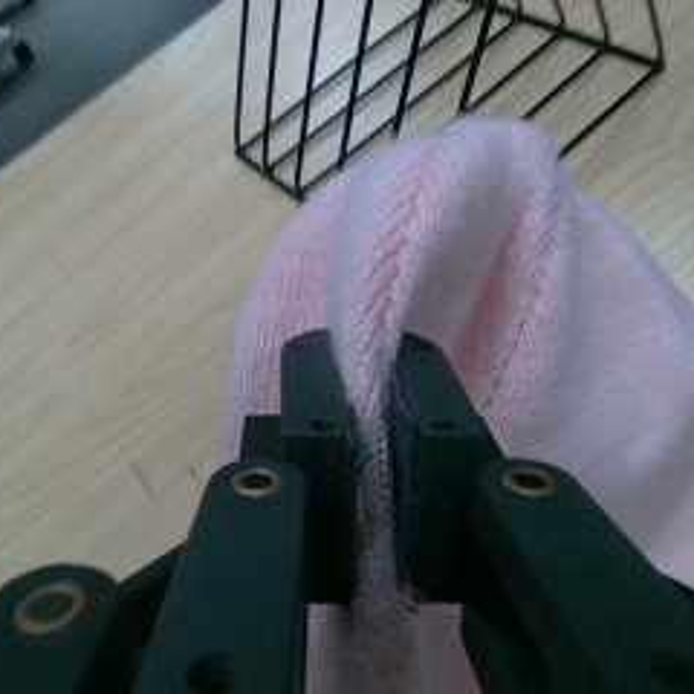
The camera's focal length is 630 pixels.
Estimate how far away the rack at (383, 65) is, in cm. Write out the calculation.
Actual size: about 23.7 cm
Opposite edges: (238, 99), (628, 99)
Size in the image = 628 - 238 = 390 px
Depth = focal length * actual size / size in the image = 630 * 23.7 / 390 = 38.3 cm
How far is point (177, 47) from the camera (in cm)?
47.8
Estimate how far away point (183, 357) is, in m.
0.326
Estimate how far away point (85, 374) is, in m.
0.337
